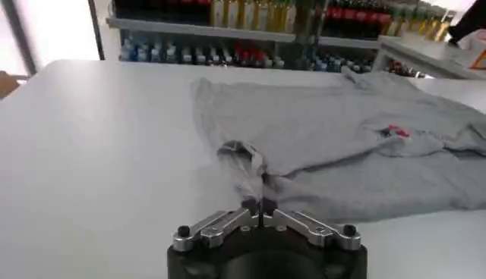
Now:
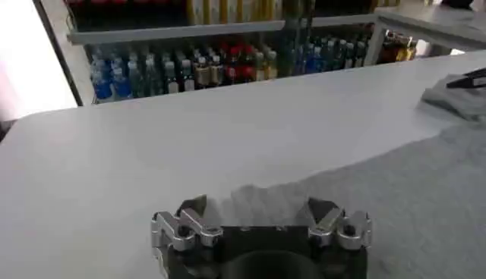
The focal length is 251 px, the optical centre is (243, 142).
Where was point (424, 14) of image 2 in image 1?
[424, 47]
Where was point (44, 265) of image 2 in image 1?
[50, 126]
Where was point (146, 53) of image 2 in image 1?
[169, 44]
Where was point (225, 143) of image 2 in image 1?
[187, 95]
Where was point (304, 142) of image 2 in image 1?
[243, 104]
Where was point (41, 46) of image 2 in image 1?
[86, 28]
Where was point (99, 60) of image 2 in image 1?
[130, 44]
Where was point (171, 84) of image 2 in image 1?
hidden
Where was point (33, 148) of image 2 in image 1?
[59, 76]
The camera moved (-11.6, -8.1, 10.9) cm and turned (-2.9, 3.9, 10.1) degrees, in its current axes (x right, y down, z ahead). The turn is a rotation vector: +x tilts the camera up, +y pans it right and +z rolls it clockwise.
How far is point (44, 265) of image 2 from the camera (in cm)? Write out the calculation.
Same point in image 1: (50, 126)
Lens distortion: small
With the camera's turn undone = (50, 126) rotated by (2.9, -3.9, -10.1) degrees = (20, 150)
Disparity in y = 150 − 265 = -115 px
Pixels from centre = 150 − 142 = 8 px
Depth = (focal length × move down − pixels from centre × move ahead) / disparity = (251 × (-8.1) − 8 × 10.9) / (-115) = (-2033.1 − 87.2) / (-115) = -2120.3 / (-115) = 18.4 cm
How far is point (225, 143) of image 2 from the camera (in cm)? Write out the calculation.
Same point in image 1: (187, 95)
Lens distortion: small
With the camera's turn undone = (187, 95) rotated by (2.9, -3.9, -10.1) degrees = (159, 93)
Disparity in x = 159 − 225 = -66 px
Pixels from centre = 159 − 243 = -84 px
Depth = (focal length × move right − pixels from centre × move ahead) / disparity = (251 × (-11.6) − (-84) × 10.9) / (-66) = (-2911.6 − (-915.6)) / (-66) = -1996 / (-66) = 30.2 cm
